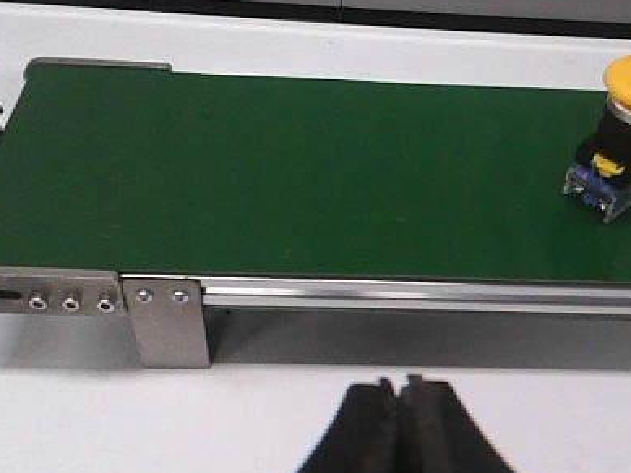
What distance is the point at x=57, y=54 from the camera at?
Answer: 0.585 meters
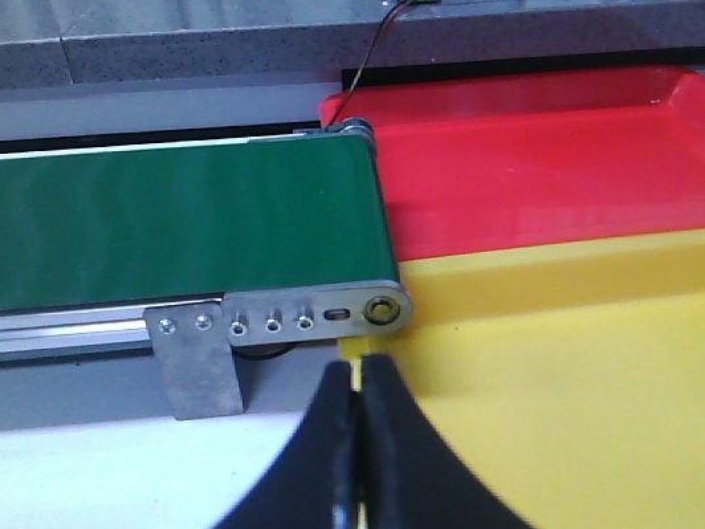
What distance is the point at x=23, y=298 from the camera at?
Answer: 0.285 meters
